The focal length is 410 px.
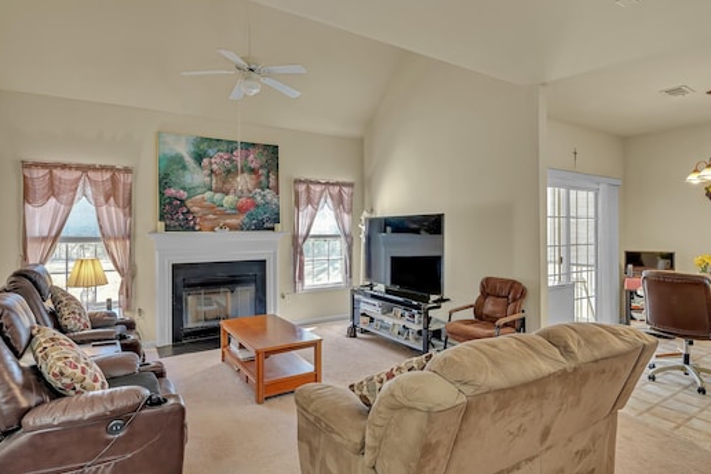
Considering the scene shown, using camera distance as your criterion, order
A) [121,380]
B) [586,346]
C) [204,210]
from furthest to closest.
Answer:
[204,210] > [121,380] > [586,346]

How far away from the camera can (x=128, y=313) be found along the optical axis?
4992mm

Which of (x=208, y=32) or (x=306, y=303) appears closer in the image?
(x=208, y=32)

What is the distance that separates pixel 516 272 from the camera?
4394 millimetres

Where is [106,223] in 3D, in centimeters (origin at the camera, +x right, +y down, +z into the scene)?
(-291, -16, 481)

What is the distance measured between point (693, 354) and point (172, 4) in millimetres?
6787

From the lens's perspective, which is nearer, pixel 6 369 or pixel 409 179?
pixel 6 369

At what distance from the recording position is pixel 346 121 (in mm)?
6290

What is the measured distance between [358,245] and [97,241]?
11.9ft

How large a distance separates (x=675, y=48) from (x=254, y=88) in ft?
11.4

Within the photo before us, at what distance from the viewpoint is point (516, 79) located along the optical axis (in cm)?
396

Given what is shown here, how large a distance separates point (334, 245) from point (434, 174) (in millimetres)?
2062

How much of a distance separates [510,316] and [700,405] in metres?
1.59

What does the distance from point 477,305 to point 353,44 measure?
140 inches

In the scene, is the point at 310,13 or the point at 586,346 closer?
the point at 586,346

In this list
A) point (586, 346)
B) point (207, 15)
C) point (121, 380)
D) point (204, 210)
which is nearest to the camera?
point (586, 346)

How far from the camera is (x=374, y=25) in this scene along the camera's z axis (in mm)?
2885

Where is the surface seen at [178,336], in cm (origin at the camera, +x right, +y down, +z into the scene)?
(-225, 126, 526)

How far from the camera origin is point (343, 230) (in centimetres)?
655

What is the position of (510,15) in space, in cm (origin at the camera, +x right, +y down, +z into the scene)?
(105, -150, 274)

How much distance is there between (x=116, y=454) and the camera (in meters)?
2.03

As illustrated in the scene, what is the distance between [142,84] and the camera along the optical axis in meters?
4.83

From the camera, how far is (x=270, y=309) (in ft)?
19.3
